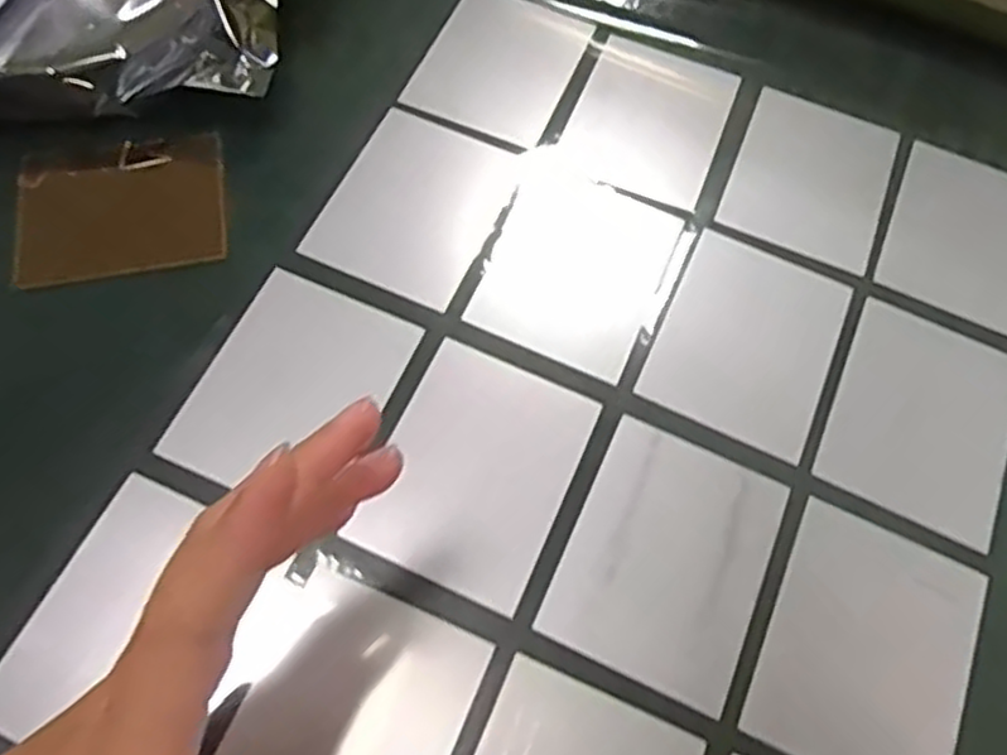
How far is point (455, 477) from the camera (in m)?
0.365
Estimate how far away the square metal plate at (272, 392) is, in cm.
38.0
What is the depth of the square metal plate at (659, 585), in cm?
35.8
